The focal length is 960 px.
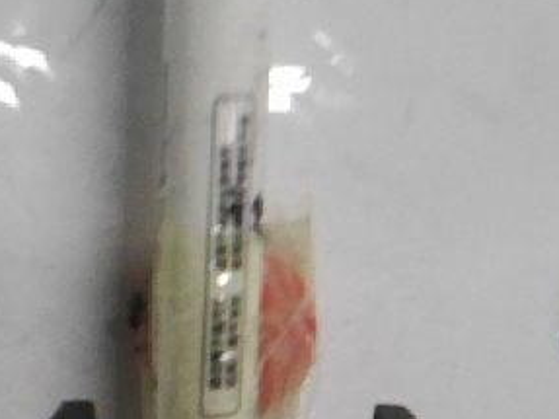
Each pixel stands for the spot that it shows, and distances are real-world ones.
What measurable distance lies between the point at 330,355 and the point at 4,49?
7.6 cm

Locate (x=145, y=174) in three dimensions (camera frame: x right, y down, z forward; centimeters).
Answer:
(-2.1, -0.5, 14.9)

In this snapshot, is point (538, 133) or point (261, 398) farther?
point (538, 133)

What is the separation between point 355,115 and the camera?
0.523ft

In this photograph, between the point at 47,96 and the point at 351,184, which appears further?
the point at 351,184

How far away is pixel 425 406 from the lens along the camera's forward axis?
7.00 inches

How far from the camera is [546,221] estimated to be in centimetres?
17.7

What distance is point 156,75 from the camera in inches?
5.74

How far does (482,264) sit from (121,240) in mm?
66

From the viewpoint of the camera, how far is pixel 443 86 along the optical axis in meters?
0.16

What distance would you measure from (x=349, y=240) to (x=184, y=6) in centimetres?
5.5

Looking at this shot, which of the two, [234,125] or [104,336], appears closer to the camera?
[234,125]

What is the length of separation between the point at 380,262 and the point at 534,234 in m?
0.03

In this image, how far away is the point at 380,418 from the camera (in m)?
0.11

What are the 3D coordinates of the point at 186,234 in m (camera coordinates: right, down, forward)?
(-0.013, 0.004, 0.133)

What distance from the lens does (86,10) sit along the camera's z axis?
140 mm

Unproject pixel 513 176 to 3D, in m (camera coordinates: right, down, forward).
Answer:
(0.041, -0.006, 0.172)

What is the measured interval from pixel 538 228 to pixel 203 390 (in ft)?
0.24

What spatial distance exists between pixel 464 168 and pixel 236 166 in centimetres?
5.2

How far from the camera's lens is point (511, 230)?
175mm

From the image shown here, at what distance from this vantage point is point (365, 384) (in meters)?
0.17
